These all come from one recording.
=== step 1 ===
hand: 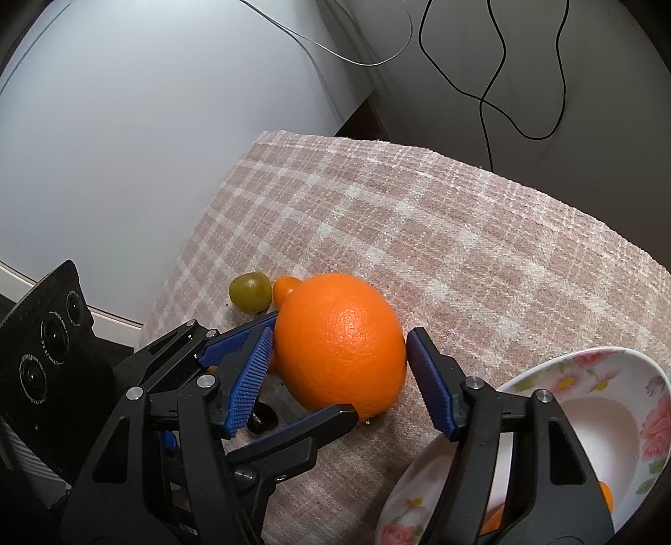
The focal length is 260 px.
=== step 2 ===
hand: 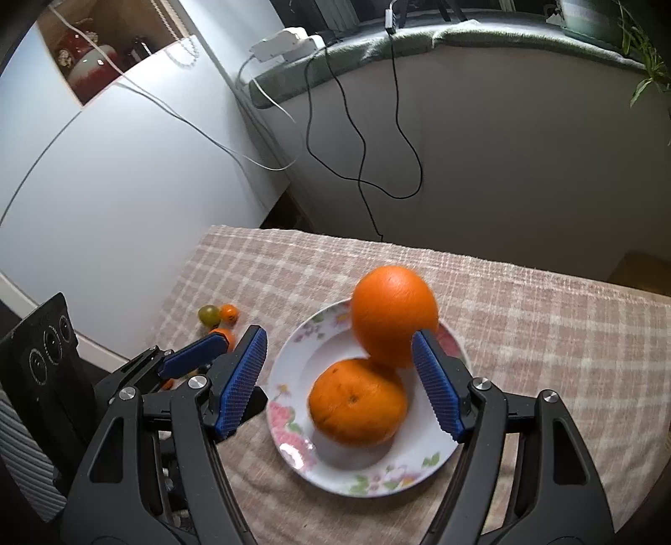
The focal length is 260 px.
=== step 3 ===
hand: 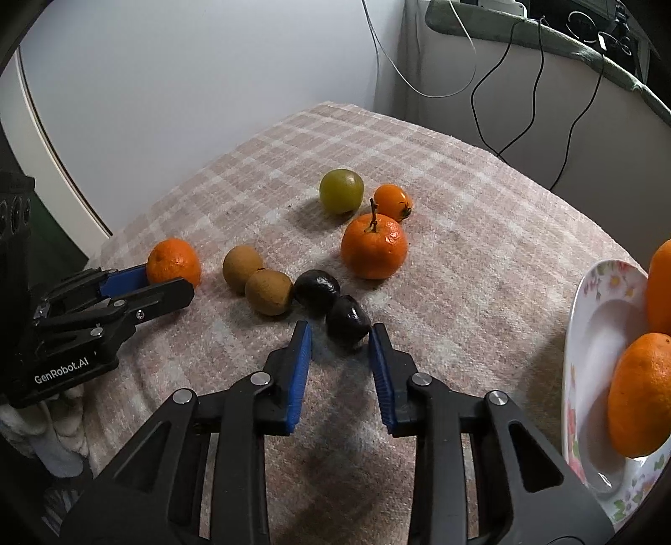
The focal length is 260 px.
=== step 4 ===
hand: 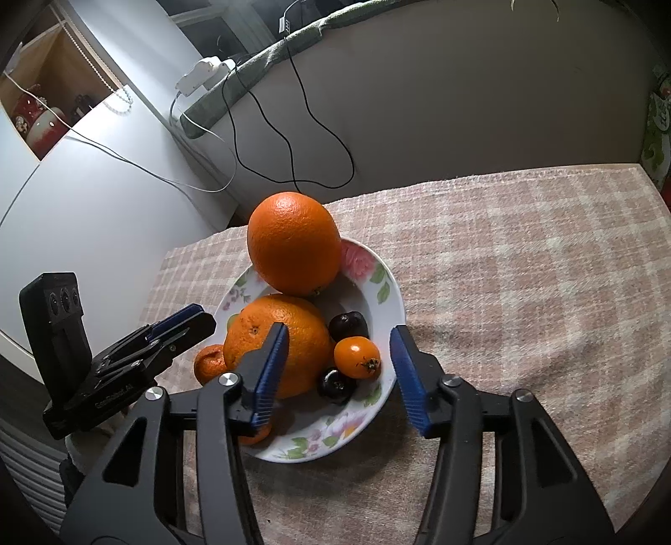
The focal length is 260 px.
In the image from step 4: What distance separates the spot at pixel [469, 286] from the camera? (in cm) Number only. 16.6
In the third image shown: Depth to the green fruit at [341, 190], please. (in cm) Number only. 16.7
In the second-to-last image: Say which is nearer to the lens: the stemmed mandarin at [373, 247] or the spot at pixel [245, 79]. stemmed mandarin at [373, 247]
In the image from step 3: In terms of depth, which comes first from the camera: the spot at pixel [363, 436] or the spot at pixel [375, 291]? spot at pixel [363, 436]
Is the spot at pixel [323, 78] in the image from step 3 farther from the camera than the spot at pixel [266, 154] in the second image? Nope.
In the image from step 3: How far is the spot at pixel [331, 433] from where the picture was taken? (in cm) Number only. 10.0
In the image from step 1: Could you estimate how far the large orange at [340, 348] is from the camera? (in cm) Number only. 9.7
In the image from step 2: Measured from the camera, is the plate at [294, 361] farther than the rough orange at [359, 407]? Yep.
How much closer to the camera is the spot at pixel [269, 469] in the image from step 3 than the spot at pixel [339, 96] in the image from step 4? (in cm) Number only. 32.5
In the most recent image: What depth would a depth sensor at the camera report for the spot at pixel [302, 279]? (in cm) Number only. 16.5
